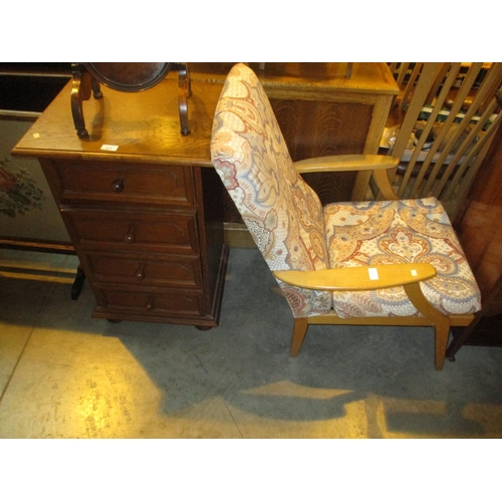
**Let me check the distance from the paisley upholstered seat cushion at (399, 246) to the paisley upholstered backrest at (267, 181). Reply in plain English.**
About 0.53m apart.

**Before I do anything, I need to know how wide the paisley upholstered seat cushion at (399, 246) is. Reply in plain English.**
Close to 0.51m.

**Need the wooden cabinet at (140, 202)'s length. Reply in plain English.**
around 0.65m

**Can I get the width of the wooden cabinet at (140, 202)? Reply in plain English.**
Around 0.42m, I'd say.

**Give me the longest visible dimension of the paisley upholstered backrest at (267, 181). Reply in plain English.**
close to 0.61m

